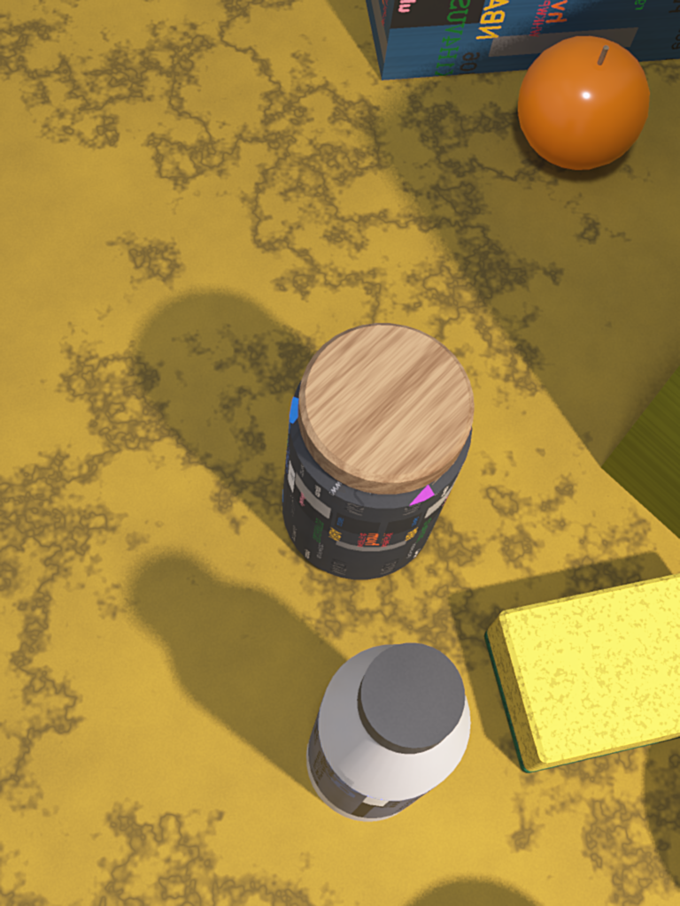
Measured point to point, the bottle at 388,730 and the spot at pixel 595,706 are fourteen centimetres apart.
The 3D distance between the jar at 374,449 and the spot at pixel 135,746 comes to sixteen centimetres.
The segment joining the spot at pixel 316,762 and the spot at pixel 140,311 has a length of twenty-two centimetres.
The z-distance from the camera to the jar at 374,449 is thirty-eight centimetres.
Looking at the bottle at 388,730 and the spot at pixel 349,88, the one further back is the spot at pixel 349,88.
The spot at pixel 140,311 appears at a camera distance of fifty-two centimetres.
